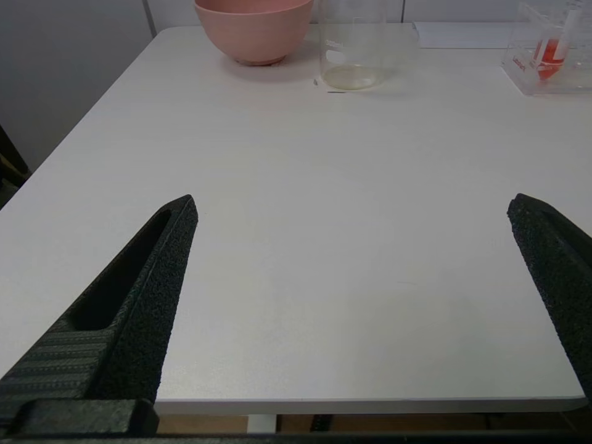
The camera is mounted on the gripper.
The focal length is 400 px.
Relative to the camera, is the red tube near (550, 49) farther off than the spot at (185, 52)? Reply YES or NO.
NO

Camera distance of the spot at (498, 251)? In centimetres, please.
roughly 27.0 cm

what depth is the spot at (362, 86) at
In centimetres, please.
roughly 45.1 cm

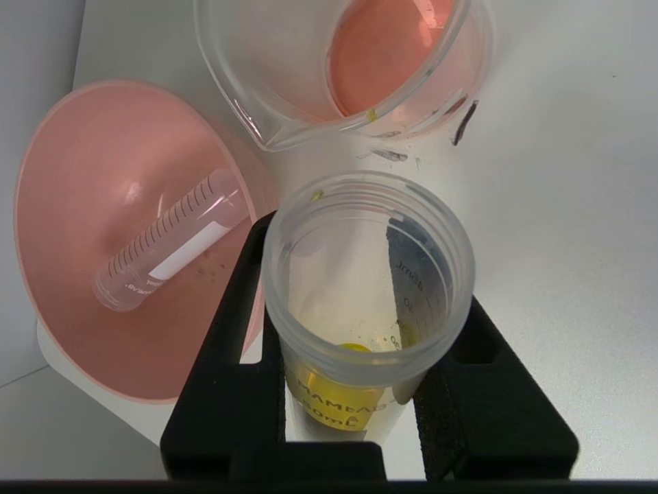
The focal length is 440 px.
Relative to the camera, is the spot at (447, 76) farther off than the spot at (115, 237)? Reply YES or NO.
NO

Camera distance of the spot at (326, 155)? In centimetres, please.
roughly 24.1 cm

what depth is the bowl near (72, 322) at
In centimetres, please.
roughly 23.2 cm

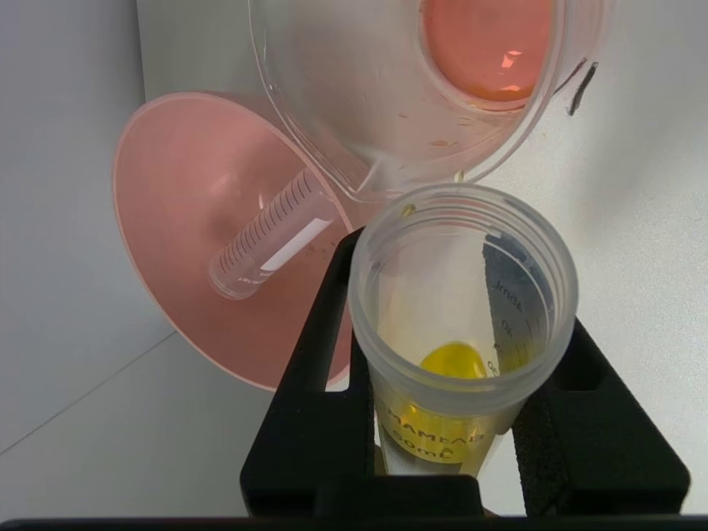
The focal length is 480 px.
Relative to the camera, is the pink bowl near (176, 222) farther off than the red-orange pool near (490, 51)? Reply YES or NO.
YES

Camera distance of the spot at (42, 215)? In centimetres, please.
roughly 28.9 cm

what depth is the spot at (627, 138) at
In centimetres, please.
roughly 18.5 cm

